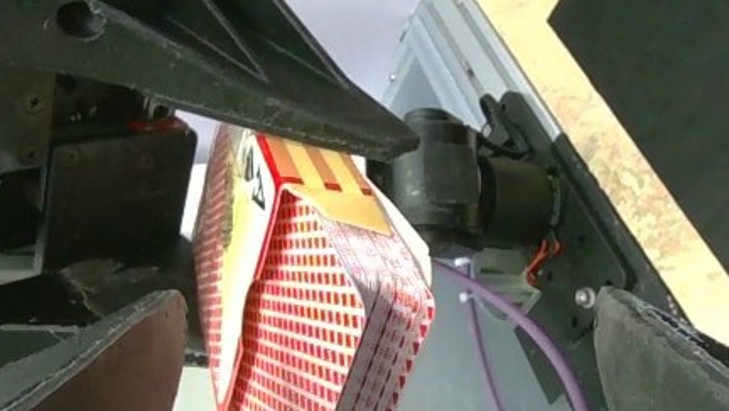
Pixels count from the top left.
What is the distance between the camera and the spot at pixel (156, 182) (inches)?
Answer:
9.0 inches.
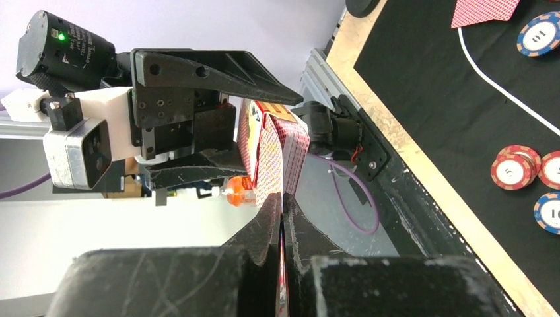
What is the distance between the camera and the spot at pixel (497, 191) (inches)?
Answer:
13.6 inches.
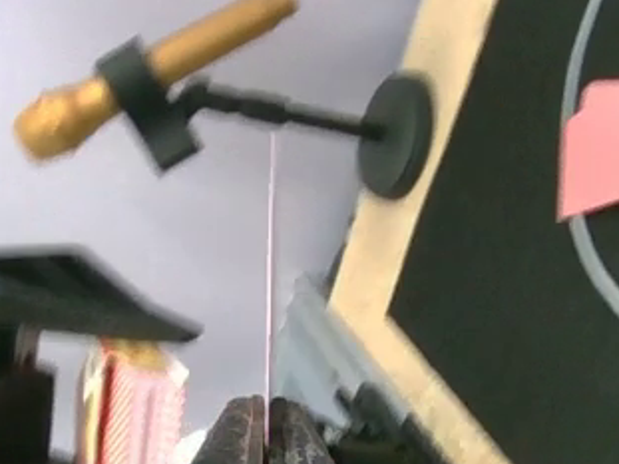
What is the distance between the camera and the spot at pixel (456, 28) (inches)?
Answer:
27.4 inches.
